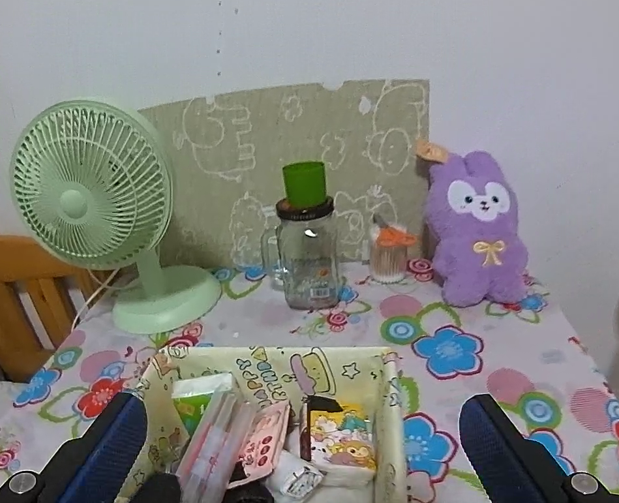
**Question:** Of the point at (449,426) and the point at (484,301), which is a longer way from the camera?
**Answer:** point at (484,301)

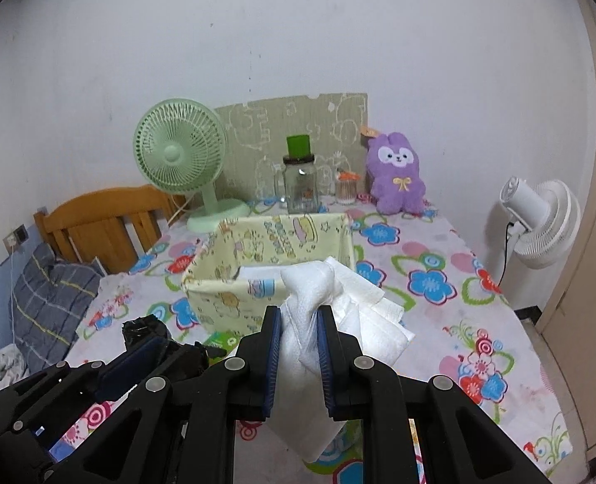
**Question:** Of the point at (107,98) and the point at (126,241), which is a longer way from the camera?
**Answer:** point at (126,241)

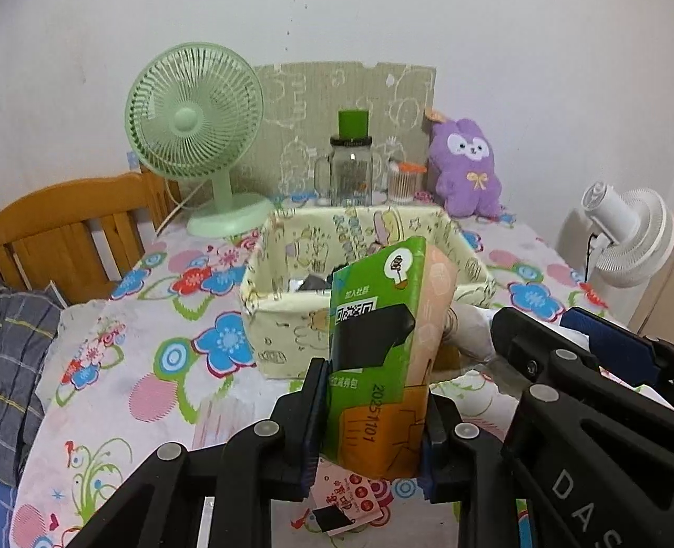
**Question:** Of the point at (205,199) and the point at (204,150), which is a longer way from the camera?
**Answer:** point at (205,199)

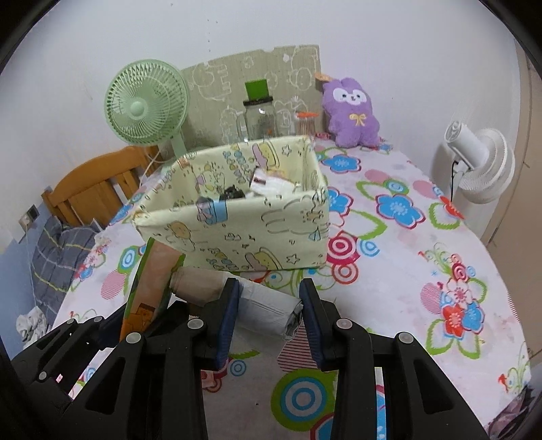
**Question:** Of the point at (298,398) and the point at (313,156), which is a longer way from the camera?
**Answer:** point at (313,156)

